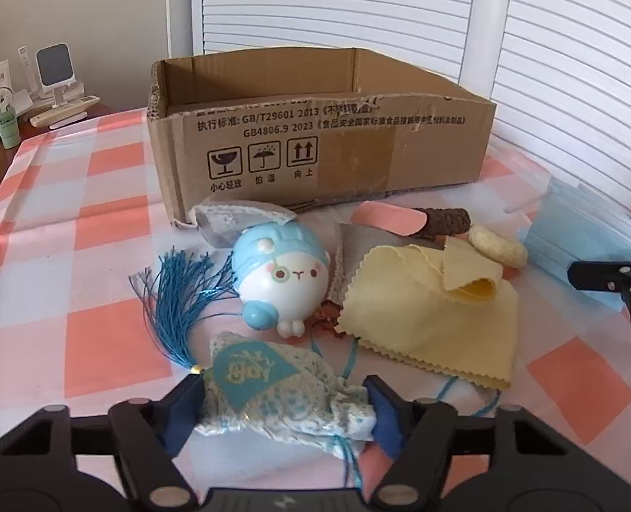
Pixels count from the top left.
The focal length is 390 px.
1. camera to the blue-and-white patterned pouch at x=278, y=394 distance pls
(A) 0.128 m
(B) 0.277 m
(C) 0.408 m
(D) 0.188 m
A
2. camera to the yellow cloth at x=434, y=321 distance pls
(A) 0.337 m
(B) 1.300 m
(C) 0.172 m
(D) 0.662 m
C
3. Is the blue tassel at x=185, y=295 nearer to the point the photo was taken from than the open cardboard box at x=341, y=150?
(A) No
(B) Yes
B
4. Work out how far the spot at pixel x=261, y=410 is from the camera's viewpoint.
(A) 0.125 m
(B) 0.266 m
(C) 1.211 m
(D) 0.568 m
A
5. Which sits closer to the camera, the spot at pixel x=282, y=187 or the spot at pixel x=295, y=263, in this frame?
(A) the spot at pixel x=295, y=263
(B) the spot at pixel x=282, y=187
A
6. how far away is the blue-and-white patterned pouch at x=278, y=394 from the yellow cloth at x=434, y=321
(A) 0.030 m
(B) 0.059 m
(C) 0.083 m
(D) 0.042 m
C
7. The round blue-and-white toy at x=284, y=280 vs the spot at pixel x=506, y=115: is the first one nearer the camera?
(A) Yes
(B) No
A
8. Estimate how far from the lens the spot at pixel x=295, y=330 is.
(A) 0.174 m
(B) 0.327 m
A
